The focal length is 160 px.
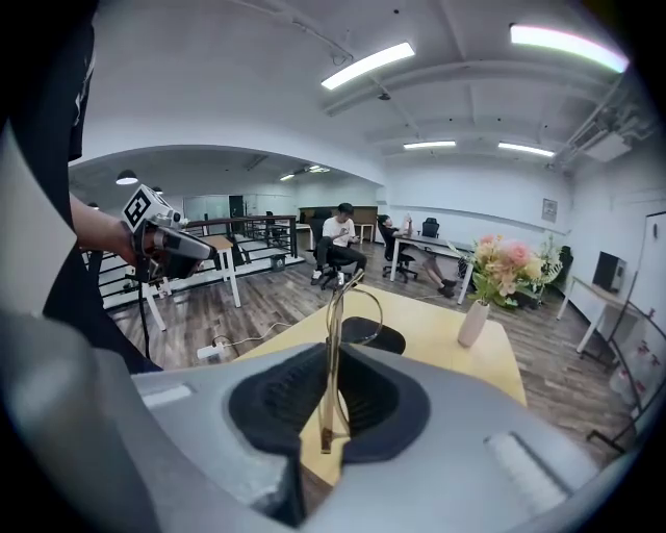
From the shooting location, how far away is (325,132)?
119.61 inches

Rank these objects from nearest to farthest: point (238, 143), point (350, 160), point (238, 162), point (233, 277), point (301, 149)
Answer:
point (233, 277) → point (238, 143) → point (301, 149) → point (350, 160) → point (238, 162)

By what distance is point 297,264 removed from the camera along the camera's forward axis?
326.7 cm

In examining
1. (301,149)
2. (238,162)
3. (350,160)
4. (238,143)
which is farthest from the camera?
(238,162)

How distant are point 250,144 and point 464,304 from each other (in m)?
4.264

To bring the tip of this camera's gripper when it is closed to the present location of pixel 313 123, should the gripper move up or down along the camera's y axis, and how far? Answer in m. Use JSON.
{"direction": "up", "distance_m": 3.209}

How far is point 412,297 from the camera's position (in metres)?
2.151

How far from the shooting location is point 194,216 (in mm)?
4417

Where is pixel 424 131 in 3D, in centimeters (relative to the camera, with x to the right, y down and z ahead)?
(229.9, -342.9, 295.3)

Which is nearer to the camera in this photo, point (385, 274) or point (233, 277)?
point (233, 277)

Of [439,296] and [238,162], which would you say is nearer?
[439,296]

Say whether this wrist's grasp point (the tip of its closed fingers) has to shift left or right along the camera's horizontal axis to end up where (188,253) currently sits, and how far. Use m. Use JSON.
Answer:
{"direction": "left", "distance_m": 0.223}

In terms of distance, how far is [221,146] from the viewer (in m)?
1.793

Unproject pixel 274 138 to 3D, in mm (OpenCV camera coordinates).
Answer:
(-1107, -2337, 2327)

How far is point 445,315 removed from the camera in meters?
0.487

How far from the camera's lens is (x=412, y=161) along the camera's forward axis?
441.0cm

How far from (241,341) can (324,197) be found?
6.429m

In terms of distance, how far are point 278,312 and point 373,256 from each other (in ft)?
10.263

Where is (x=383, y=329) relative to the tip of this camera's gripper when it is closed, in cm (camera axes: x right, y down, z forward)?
(13.5, 11.3, 27.4)

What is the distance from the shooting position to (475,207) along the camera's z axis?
3476mm

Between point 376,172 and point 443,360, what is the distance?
18.661ft

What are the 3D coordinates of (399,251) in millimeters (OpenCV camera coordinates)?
(1115, -243, 2575)

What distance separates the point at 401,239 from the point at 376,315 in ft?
7.105

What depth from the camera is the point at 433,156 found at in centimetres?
390.1

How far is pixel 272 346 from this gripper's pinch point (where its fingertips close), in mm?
334

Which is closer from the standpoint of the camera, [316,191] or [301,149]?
[301,149]

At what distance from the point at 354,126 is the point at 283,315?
4907 mm
